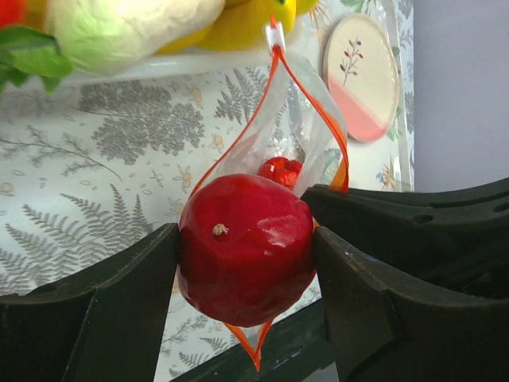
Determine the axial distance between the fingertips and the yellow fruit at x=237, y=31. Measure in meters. 0.175
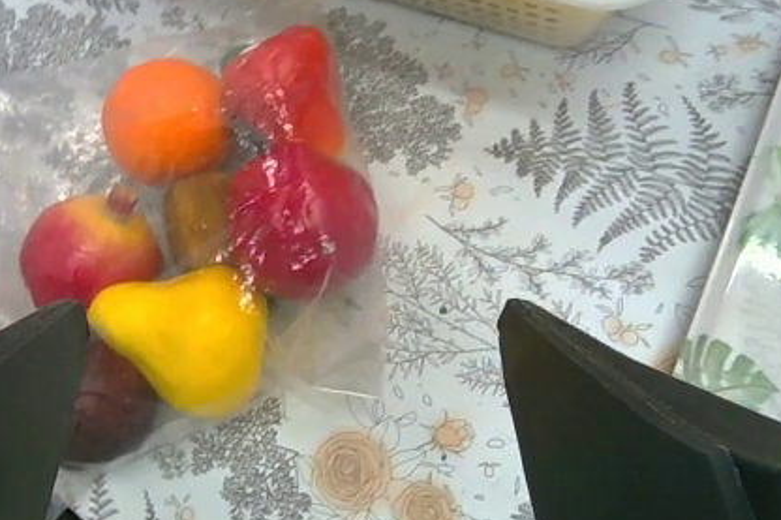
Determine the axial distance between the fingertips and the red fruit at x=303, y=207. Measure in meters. 0.142
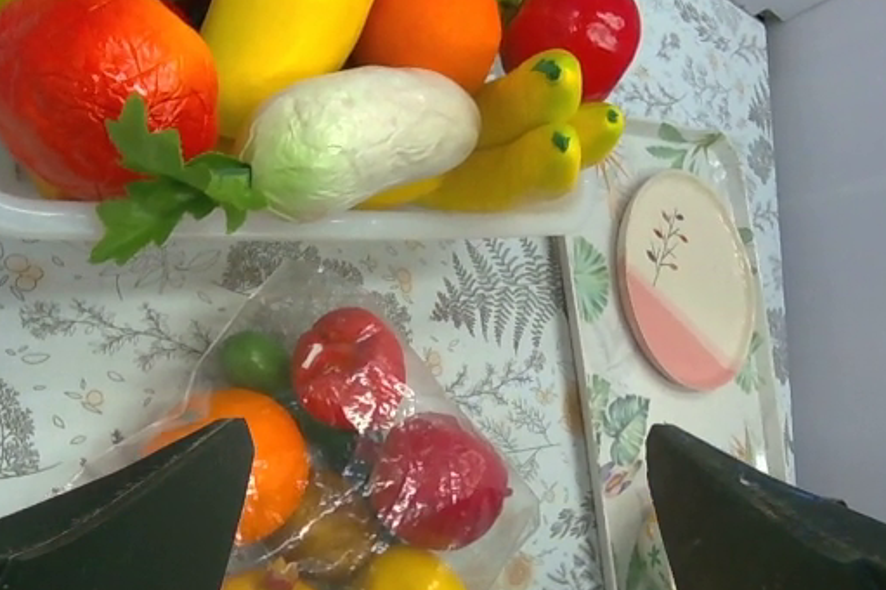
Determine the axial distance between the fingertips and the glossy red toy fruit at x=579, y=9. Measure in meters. 0.280
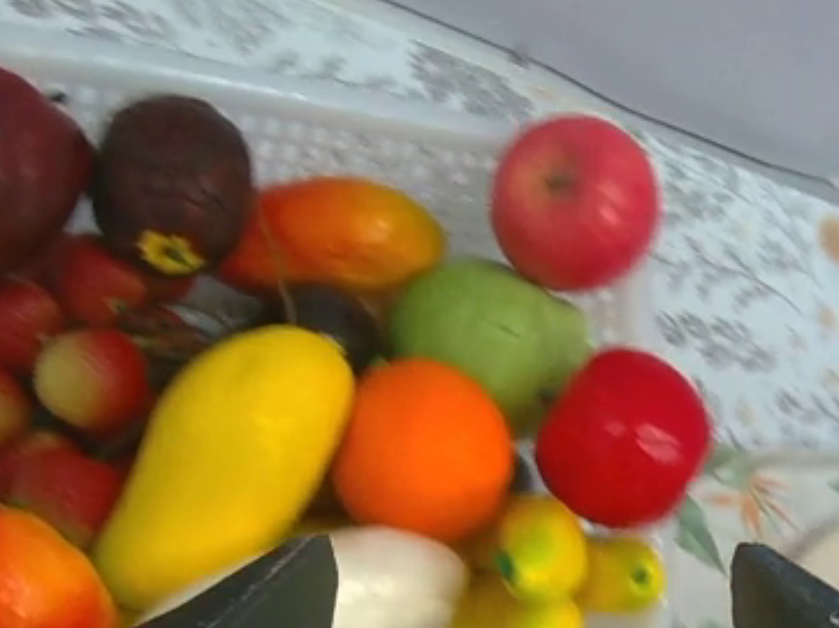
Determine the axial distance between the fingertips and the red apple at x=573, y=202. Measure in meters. 0.251
